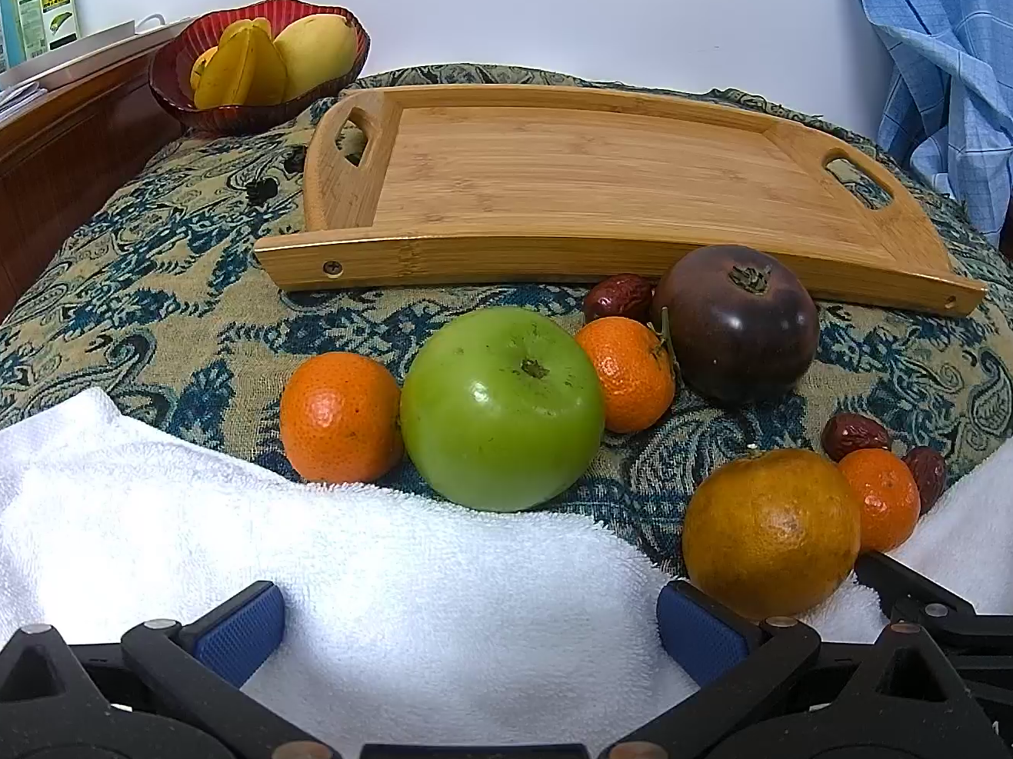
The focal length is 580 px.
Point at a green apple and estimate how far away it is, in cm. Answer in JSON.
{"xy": [499, 405], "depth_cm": 14.4}
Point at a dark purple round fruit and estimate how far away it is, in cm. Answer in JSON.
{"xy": [743, 318], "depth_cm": 18.0}
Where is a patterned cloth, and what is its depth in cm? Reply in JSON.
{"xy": [158, 304], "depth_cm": 24.7}
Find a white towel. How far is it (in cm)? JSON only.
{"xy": [439, 624], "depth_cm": 14.3}
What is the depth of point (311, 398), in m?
0.159
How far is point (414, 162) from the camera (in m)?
0.312
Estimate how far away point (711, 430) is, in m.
0.201
